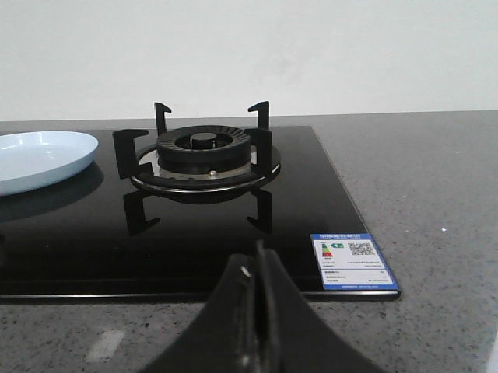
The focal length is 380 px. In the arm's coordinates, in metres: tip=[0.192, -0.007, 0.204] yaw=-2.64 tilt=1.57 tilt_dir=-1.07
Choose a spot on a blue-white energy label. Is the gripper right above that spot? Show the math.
Blue-white energy label: at (352, 261)
Spot straight below the gripper: below the picture
Gap right in the picture ≈ 0.064 m
Gap up in the picture ≈ 0.129 m
Picture right, in the arm's axes = (cos(yaw), sin(yaw)) = (cos(-2.64), sin(-2.64)) = (-0.877, -0.481)
Picture up, in the arm's axes = (-sin(yaw), cos(yaw)) = (0.481, -0.877)
Move = gap right * picture right + gap up * picture up = 0.064 * (-0.877, -0.481) + 0.129 * (0.481, -0.877) = (0.006, -0.144) m
Goal = tip + move = (0.192, -0.007) + (0.006, -0.144) = (0.198, -0.151) m
Length of the move = sqrt(0.006^2 + (-0.144)^2) = 0.144 m
Lined up (within 0.02 m)? 0.144 >= 0.02, so no
